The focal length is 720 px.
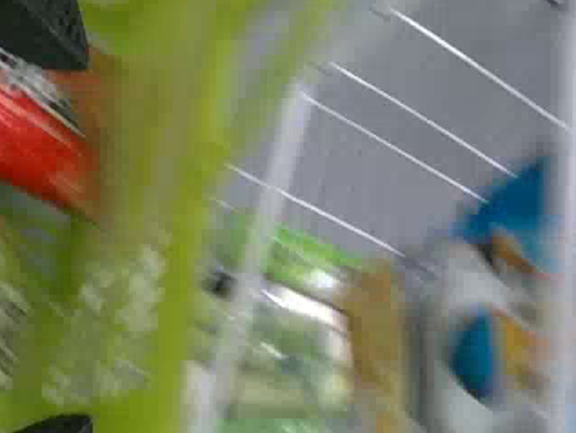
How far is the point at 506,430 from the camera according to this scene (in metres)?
0.357

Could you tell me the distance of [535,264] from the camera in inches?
15.16

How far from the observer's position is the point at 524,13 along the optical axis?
192.1 cm

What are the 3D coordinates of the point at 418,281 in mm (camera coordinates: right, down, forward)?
(81, 40, 434)

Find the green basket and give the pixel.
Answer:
[144, 392]

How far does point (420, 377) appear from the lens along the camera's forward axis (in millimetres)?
403

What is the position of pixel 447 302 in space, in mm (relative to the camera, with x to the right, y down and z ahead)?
(93, 50, 410)

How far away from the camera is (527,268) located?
1.268ft

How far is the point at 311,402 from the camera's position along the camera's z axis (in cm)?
68.8

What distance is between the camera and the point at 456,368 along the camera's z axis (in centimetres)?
38.8

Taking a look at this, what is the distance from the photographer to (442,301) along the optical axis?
41.2 centimetres
